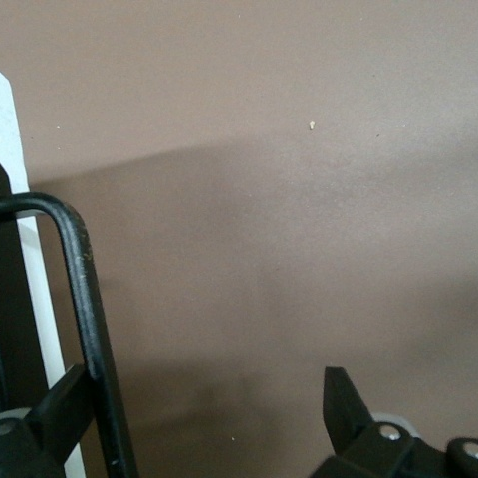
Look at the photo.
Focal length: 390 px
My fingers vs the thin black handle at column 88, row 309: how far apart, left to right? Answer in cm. left: 4.4
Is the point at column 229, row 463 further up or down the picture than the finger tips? down
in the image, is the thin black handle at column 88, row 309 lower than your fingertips no
